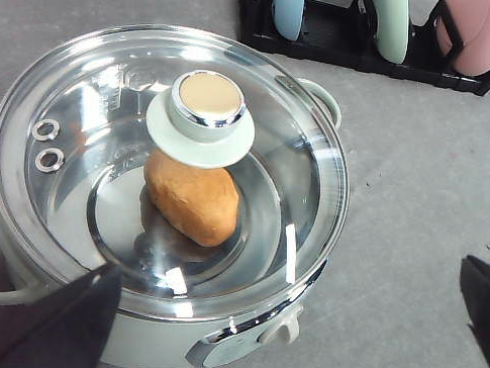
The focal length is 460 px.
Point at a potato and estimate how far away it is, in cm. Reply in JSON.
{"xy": [196, 198], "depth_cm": 35.4}
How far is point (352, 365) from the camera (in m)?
0.424
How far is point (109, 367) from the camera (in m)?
0.356
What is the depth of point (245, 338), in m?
0.303
